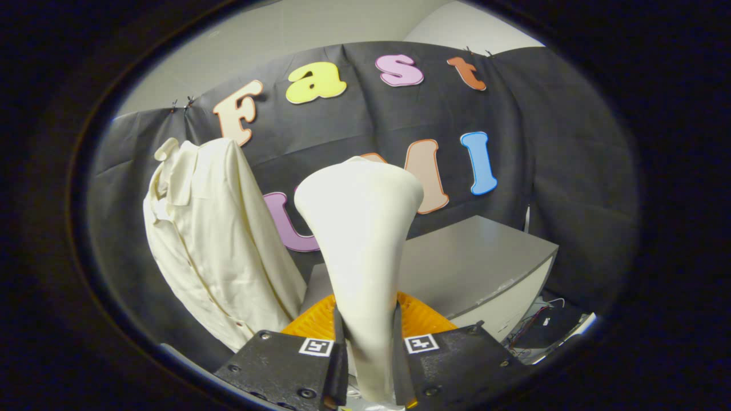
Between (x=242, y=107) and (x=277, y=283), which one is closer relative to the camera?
(x=277, y=283)

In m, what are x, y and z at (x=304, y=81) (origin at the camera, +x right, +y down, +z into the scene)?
(-0.264, -0.586, 0.518)

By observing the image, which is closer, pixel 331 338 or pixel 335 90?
pixel 331 338

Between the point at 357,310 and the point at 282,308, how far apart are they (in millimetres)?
270

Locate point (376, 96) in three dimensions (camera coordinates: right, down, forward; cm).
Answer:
(1.9, -47.5, 55.1)

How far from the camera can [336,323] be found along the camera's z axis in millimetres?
85

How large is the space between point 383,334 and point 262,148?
2.340ft

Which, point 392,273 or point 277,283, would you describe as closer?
point 392,273

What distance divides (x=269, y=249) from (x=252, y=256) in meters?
0.040

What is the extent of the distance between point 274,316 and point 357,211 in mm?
294

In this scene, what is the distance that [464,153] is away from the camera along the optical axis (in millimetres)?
610

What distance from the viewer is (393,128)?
57.6 cm

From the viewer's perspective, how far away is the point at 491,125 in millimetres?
592

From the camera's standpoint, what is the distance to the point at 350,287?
0.099 m

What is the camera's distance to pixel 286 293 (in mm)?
282

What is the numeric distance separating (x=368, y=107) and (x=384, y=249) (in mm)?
635

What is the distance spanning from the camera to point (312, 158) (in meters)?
0.581

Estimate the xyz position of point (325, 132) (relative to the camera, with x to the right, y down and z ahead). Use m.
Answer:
(-0.155, -0.303, 0.567)

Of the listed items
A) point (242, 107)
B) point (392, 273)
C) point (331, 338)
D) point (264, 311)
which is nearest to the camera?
point (331, 338)

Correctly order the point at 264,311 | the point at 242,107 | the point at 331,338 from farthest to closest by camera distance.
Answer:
the point at 242,107
the point at 264,311
the point at 331,338

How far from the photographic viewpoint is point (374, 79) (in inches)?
21.05

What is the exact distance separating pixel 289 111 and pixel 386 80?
1.305ft

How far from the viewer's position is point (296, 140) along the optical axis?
564 mm
